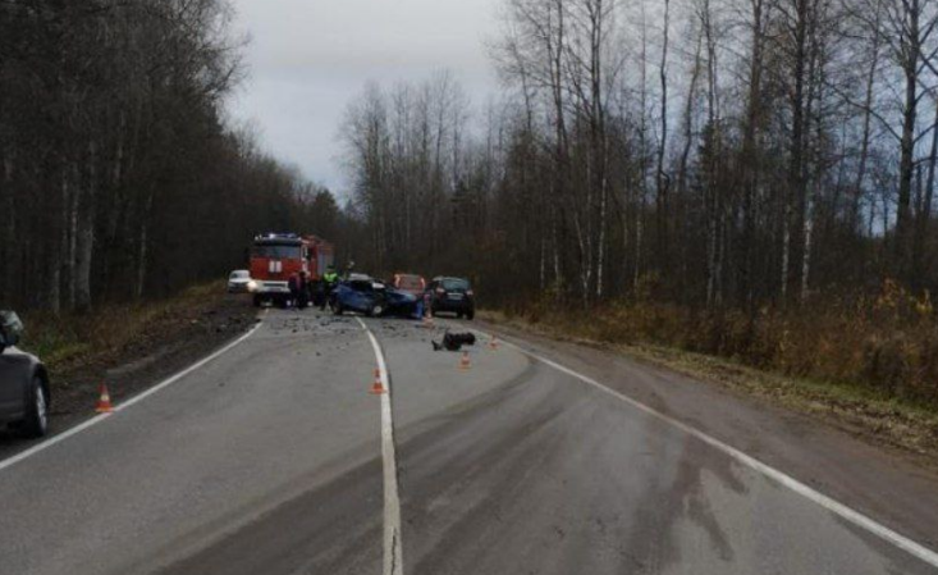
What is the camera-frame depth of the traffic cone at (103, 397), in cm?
1252.7
